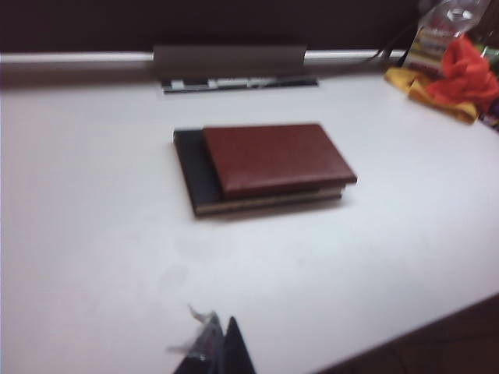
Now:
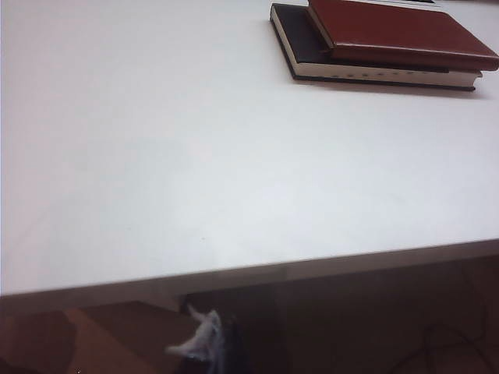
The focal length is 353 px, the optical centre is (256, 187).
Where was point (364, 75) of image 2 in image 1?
[252, 203]
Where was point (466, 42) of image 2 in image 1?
[332, 160]
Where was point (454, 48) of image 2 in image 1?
[321, 172]
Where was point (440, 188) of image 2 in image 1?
[306, 319]
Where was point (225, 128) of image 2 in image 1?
[137, 293]
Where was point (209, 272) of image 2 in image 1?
out of view
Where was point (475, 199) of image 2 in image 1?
[331, 324]
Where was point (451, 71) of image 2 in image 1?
[321, 188]
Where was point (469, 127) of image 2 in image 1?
[334, 242]
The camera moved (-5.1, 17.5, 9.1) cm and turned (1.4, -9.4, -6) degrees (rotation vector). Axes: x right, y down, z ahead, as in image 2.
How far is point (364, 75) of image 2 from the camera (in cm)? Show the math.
Match in image 1: (252, 203)
Lens distortion: small
Without the rotation = (252, 203) rotated by (-1.4, 9.4, 6) degrees = (308, 214)
Parallax in y = 214 - 75 = 139 px
Pixels from centre = 214 - 187 = 27 px
Depth = (focal length * move down - pixels from centre * move ahead) / parallax = (353 * 17.5 - 27 * 9.1) / 139 = (6177.5 - 245.7) / 139 = 5931.8 / 139 = 42.7 cm
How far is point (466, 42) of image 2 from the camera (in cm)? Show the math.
Match in image 1: (332, 160)
Lens distortion: small
Without the rotation = (332, 160) rotated by (-1.4, 9.4, 6) degrees = (397, 179)
Parallax in y = 179 - 42 = 137 px
Pixels from centre = 179 - 187 = -8 px
Depth = (focal length * move down - pixels from centre * move ahead) / parallax = (353 * 17.5 - (-8) * 9.1) / 137 = (6177.5 - (-72.8)) / 137 = 6250.3 / 137 = 45.6 cm
